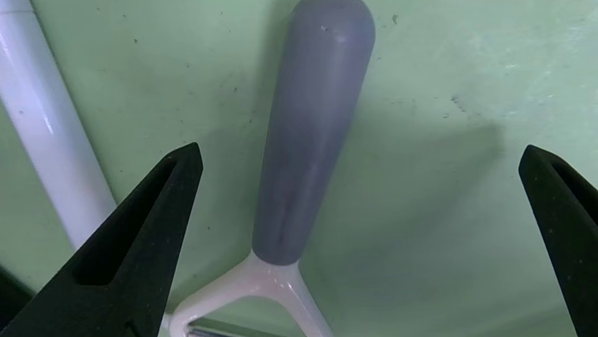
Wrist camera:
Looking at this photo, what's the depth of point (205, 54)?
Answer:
137 millimeters.
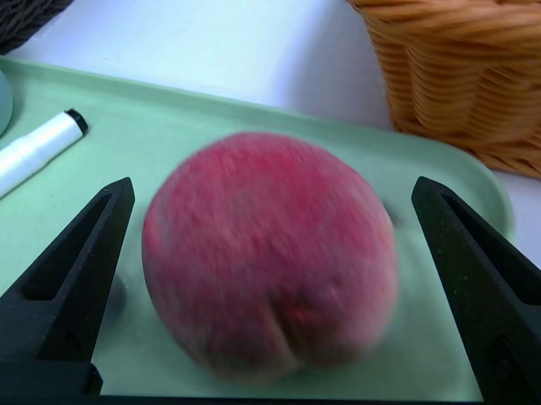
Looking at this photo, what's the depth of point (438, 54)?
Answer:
117 millimeters.
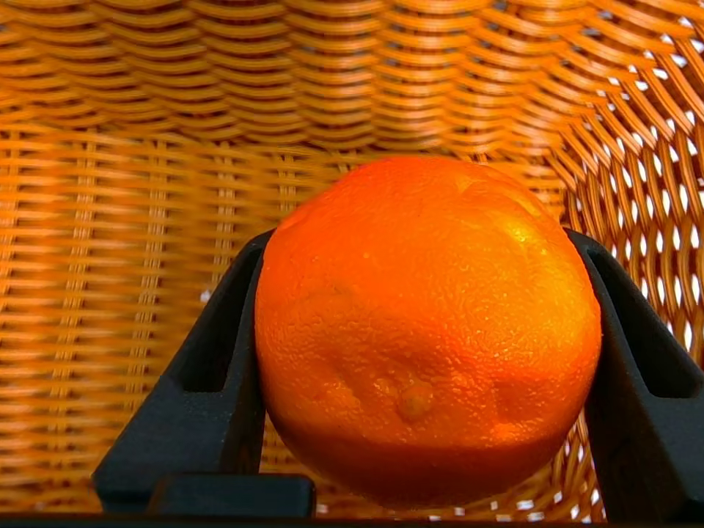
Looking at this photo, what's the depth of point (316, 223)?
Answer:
94 millimeters.
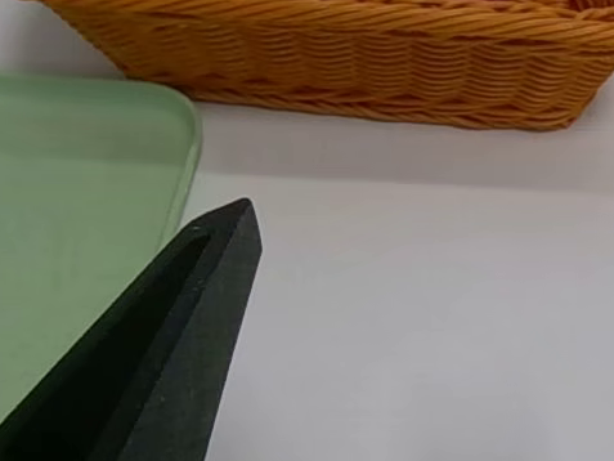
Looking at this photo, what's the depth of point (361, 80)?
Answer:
391 millimeters.
